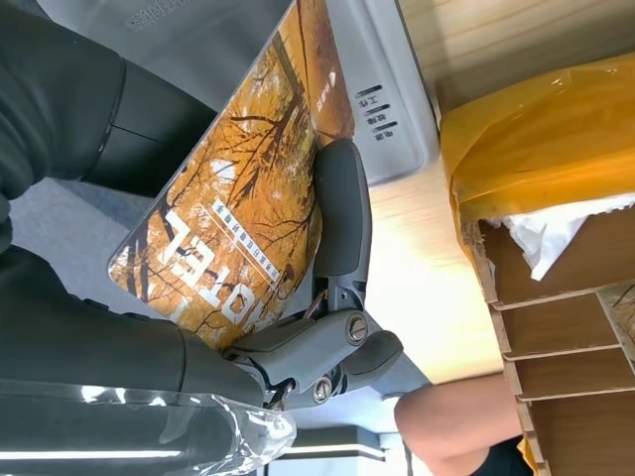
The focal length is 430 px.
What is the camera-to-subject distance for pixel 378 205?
0.237 meters

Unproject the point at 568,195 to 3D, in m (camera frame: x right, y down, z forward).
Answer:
(0.074, -0.012, 0.127)

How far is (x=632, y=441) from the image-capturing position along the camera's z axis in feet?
0.668

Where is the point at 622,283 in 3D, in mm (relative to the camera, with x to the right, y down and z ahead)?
(91, 13, 128)

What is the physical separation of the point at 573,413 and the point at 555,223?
0.470 ft

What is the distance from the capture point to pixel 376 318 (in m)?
0.356

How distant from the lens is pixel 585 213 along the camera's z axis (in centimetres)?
12.9

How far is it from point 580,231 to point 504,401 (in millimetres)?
396

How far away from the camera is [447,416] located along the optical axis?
49.9 centimetres

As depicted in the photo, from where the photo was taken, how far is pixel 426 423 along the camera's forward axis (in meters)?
0.514

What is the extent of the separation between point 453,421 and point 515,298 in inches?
16.27

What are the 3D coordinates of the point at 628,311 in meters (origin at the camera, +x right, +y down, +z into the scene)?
(0.089, 0.021, 0.123)

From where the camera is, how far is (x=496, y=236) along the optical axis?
15.7cm

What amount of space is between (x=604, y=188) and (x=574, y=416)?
151 millimetres

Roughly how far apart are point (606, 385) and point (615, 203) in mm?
76

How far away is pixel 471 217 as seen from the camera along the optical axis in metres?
0.135

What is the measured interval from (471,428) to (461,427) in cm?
1.1

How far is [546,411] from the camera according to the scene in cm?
22.7
